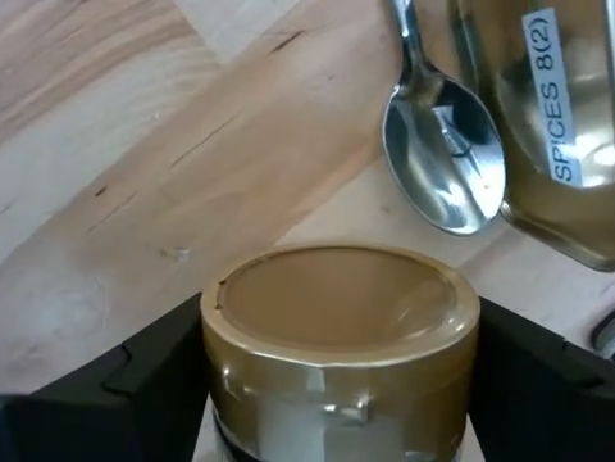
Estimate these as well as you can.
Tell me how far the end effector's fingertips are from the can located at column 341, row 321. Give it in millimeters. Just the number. 29
